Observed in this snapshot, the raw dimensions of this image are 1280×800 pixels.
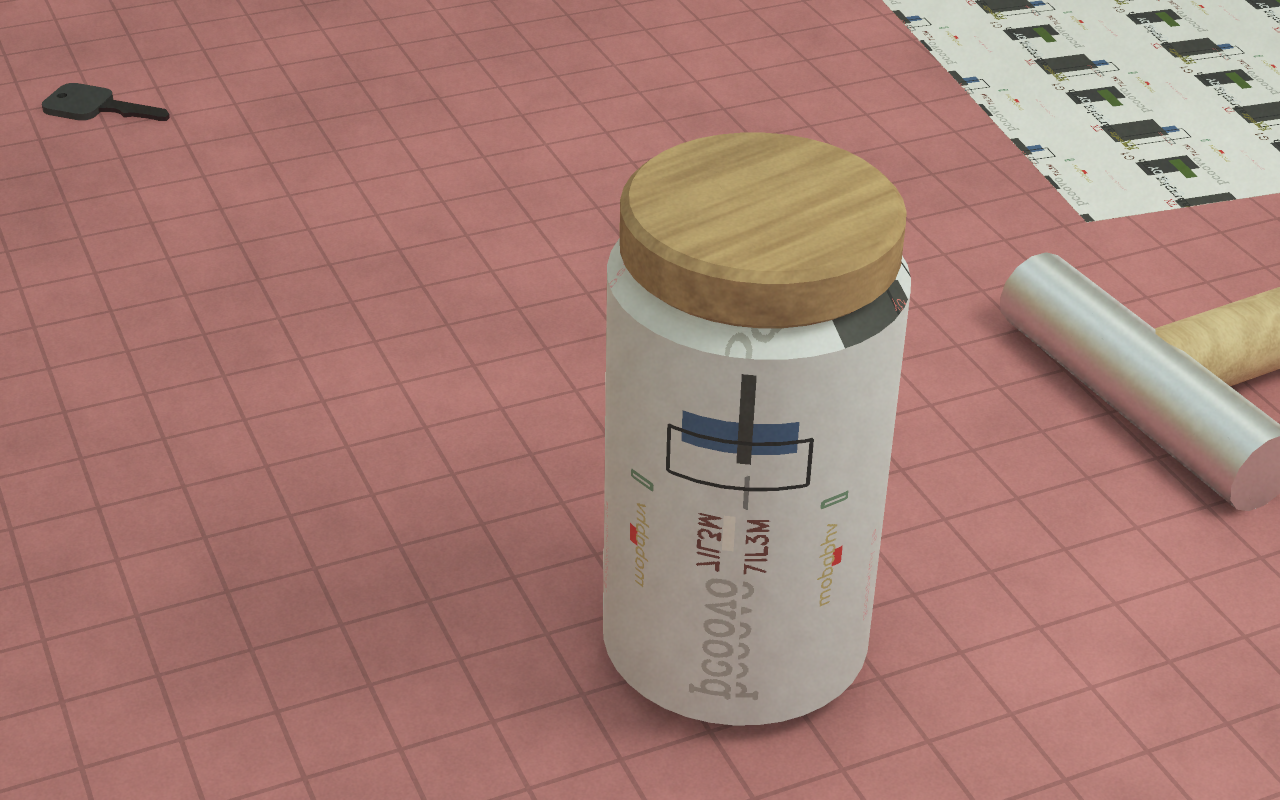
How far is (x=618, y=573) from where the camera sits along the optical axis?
0.502 m

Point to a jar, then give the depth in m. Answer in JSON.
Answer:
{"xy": [749, 422], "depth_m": 0.449}

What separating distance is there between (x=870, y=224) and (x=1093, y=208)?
0.993 ft

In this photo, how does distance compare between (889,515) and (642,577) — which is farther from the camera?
(889,515)

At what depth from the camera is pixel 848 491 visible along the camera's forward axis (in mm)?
471

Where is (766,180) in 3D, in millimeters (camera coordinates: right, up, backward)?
(29, 51, -462)

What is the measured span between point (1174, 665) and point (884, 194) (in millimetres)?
166

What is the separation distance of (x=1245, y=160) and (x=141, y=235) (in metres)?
0.409

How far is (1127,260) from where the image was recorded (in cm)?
69.9

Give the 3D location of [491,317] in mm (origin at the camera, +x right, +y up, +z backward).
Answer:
(-49, 27, -663)

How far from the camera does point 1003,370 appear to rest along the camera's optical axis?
64.4 cm

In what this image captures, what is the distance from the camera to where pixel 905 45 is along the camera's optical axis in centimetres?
83.0

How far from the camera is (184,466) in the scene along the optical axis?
59.6 centimetres

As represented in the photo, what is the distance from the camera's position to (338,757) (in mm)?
503

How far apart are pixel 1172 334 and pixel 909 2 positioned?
0.292 metres

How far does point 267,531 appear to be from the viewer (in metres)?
0.573

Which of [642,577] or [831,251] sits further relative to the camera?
[642,577]

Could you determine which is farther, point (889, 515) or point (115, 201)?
point (115, 201)
